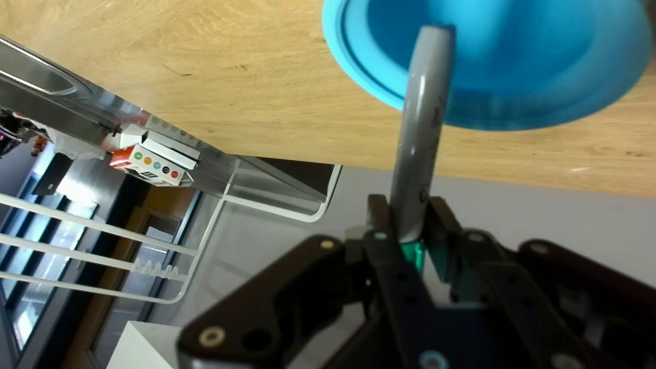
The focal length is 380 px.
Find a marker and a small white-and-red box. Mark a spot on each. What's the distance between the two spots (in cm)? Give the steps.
Marker: at (422, 123), depth ~ 13.2 cm
Small white-and-red box: at (154, 164), depth ~ 112.1 cm
Gap across the image ~ 55.9 cm
Depth gap = 112.1 - 13.2 = 98.9 cm
Distance = sqrt(gap across the image**2 + depth gap**2) = sqrt(55.9**2 + 98.9**2) = 113.6 cm
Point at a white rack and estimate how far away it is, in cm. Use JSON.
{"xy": [205, 236], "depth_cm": 144.4}
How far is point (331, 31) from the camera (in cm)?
14.9
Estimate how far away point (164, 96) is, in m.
0.553
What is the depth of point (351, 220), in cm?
102.4
